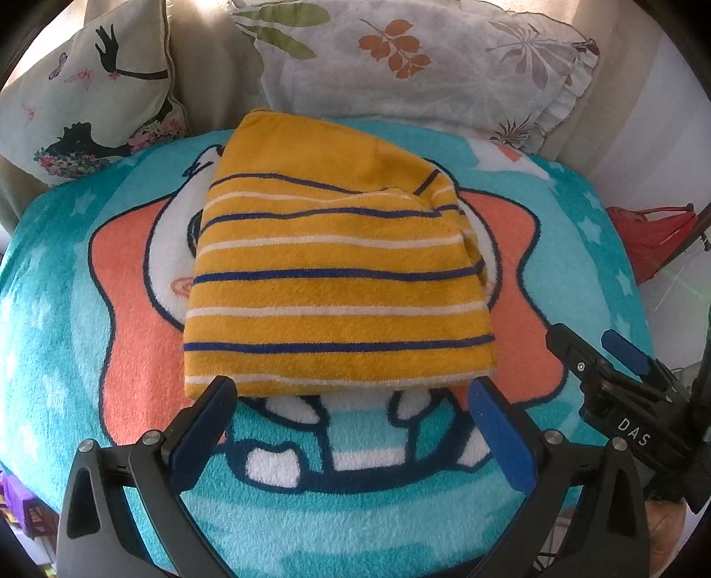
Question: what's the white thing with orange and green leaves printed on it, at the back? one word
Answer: Pillow

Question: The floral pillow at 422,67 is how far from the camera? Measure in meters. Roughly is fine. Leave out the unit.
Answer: 0.22

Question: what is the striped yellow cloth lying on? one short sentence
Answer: It's lying on a teal blanket with a cartoon print.

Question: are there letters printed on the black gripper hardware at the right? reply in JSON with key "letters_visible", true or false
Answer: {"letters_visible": true}

